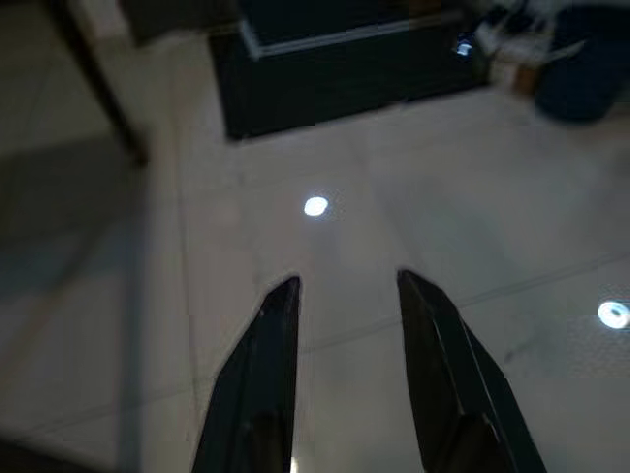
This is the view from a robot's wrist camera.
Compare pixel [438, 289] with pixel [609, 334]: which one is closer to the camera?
Pixel [438, 289]
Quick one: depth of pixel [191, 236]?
110.7cm
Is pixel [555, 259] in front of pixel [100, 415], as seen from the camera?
Nope
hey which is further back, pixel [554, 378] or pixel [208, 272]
Pixel [208, 272]
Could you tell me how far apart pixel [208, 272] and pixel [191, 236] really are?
13.8cm
